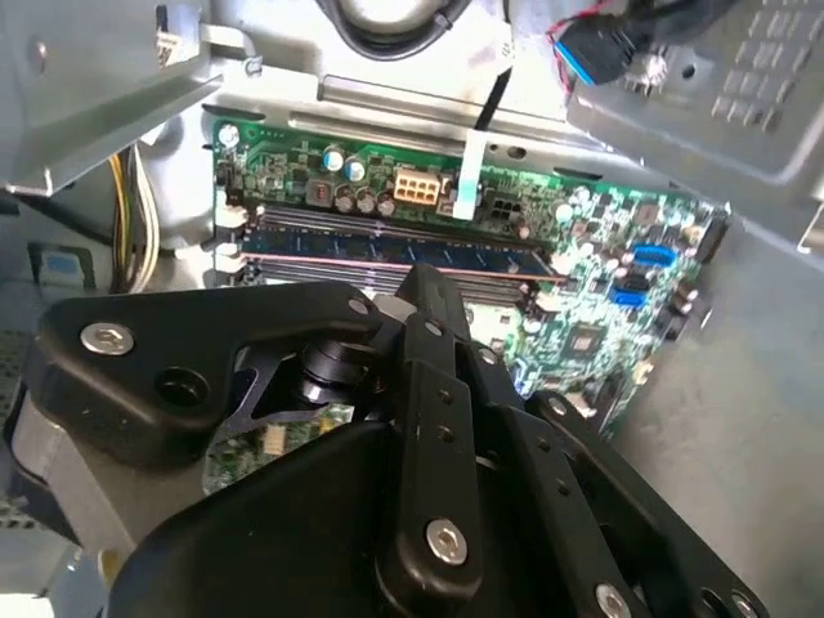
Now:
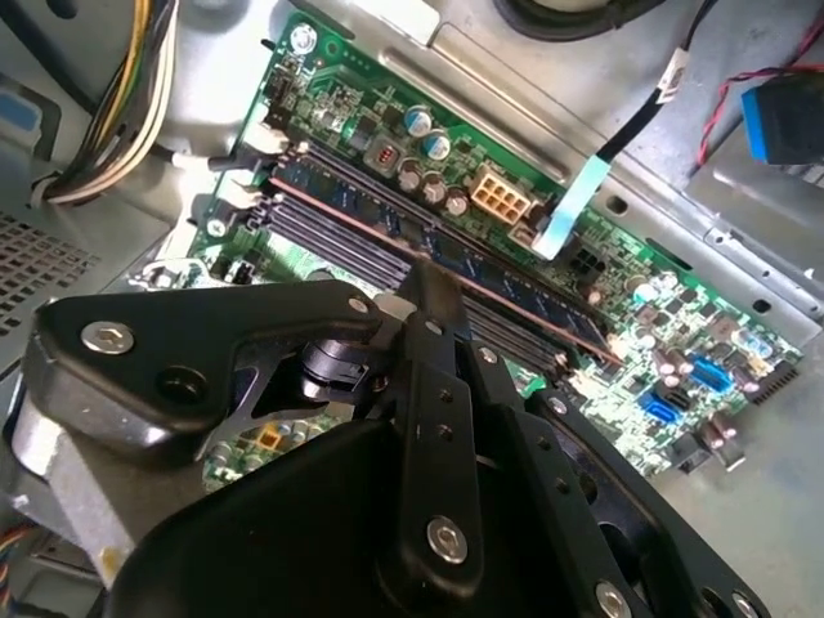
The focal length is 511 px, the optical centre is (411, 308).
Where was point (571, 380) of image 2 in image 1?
[537, 302]
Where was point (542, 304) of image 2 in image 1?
[482, 258]
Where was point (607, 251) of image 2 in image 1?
[522, 192]
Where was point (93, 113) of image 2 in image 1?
[111, 245]
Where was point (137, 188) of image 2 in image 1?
[161, 282]
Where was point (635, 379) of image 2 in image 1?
[596, 281]
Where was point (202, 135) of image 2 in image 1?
[190, 229]
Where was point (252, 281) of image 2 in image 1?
hidden
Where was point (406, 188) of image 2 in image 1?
[344, 210]
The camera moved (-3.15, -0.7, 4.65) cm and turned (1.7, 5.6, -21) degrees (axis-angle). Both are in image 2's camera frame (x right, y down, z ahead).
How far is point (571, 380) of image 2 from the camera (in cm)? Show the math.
In image 1: (537, 302)
Lens distortion: small
Without the rotation = (537, 302) rotated by (-1.7, -5.6, 21) degrees = (478, 353)
Disparity in x = 478 - 571 = -93 px
Pixels from centre = 478 - 411 = 67 px
Depth = (focal length · move right - pixels from centre · move ahead) / disparity = (511 · (-3.15) - 67 · 4.65) / (-93) = (-1609.65 - 311.55) / (-93) = -1921.2 / (-93) = 20.7 cm
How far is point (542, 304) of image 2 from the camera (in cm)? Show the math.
In image 1: (482, 258)
Lens distortion: small
Without the rotation = (482, 258) rotated by (-1.7, -5.6, 21) degrees = (443, 293)
Disparity in x = 443 - 542 = -99 px
Pixels from centre = 443 - 411 = 32 px
Depth = (focal length · move right - pixels from centre · move ahead) / disparity = (511 · (-3.15) - 32 · 4.65) / (-99) = (-1609.65 - 148.8) / (-99) = -1758.45 / (-99) = 17.8 cm
